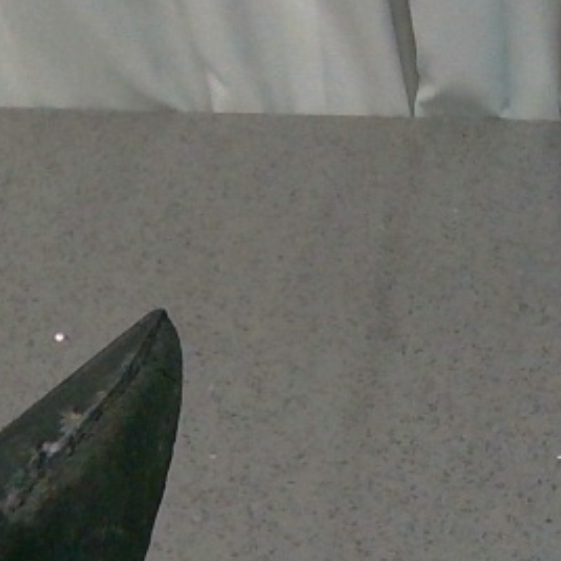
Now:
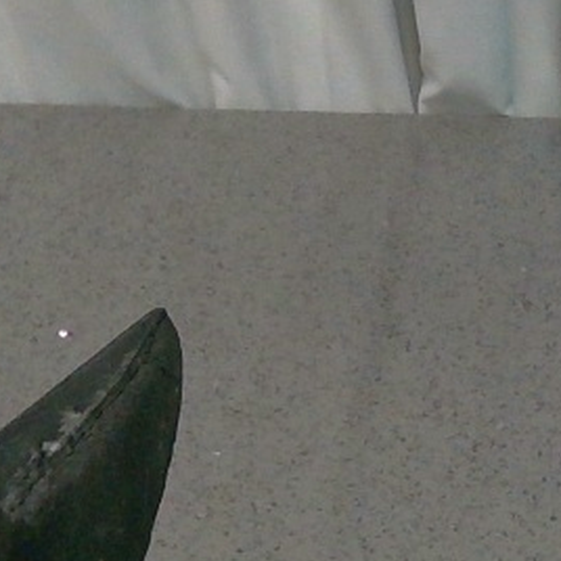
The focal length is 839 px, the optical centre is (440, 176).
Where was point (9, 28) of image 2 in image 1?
[6, 32]
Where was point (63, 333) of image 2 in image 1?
[60, 337]
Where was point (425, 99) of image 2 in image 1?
[422, 102]
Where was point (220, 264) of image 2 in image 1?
[217, 268]
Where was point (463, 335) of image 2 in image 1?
[459, 338]
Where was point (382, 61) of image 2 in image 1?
[378, 64]
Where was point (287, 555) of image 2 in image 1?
[283, 558]
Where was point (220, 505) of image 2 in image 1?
[216, 508]
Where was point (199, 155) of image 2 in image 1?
[196, 159]
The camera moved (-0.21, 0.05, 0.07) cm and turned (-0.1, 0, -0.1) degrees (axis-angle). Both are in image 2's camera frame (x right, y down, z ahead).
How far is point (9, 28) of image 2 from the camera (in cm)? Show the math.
Match in image 1: (6, 32)
Lens distortion: small
Without the rotation = (6, 32) rotated by (0.1, 0, 0.1) degrees = (6, 30)
Disparity in x = 6 - 9 = -3 px, too small to triangulate
Estimated depth ≈ 62.8 cm
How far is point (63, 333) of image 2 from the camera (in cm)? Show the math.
Match in image 1: (60, 337)
Lens distortion: small
Without the rotation = (60, 337) rotated by (0.1, 0, 0.1) degrees = (60, 335)
Disparity in x = 60 - 63 = -3 px, too small to triangulate
Estimated depth ≈ 46.0 cm
